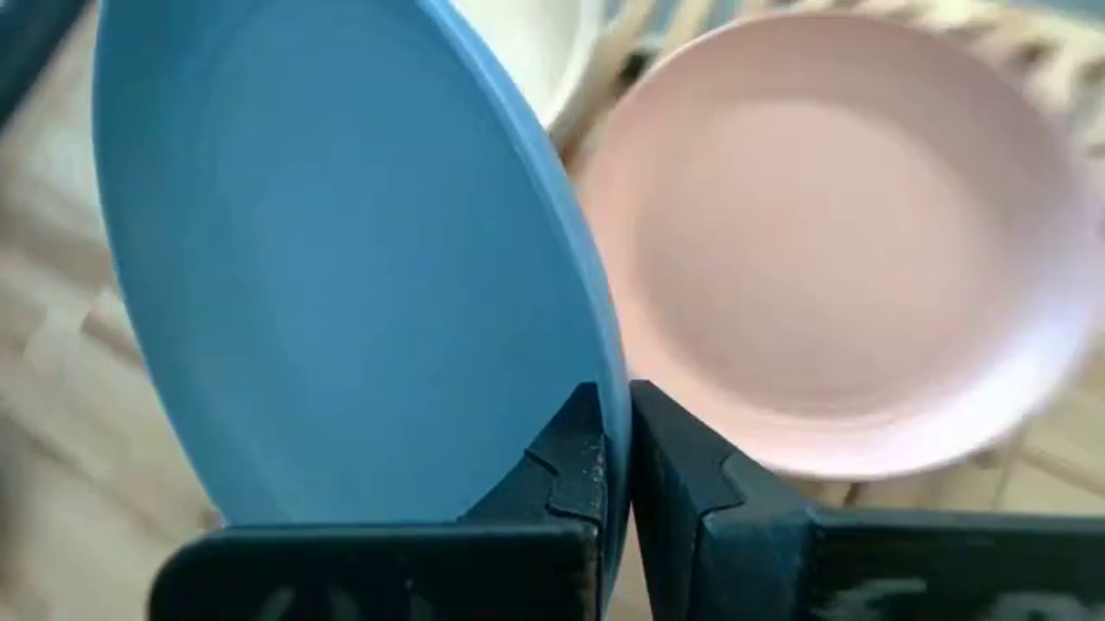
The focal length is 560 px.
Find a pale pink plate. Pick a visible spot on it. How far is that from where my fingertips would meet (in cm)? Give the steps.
Where the fingertips would meet: pixel (618, 407), depth ≈ 10.9 cm
Pale pink plate: pixel (848, 242), depth ≈ 24.4 cm
Forward = object depth - fingertip depth = 24.4 - 10.9 = 13.5 cm
Right of the fingertips ≈ 11.4 cm
Down from the fingertips ≈ -4.9 cm
Total distance = √(forward² + right² + down²) = √(13.5² + 11.4² + (-4.9)²) = 18.3 cm
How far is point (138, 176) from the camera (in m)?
0.164
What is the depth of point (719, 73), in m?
0.238
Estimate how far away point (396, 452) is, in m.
0.156
